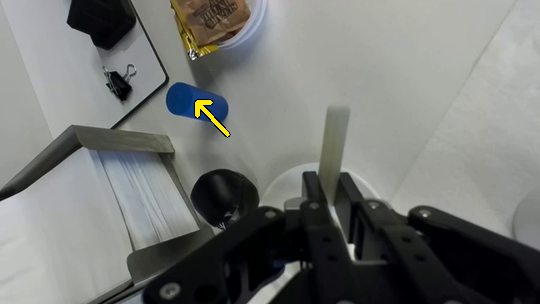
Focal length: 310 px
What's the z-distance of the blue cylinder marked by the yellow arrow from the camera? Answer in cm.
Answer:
28.2 cm.
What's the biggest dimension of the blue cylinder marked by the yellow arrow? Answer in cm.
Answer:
6.6 cm.
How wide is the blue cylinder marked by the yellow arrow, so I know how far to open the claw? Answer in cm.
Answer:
2.9 cm.
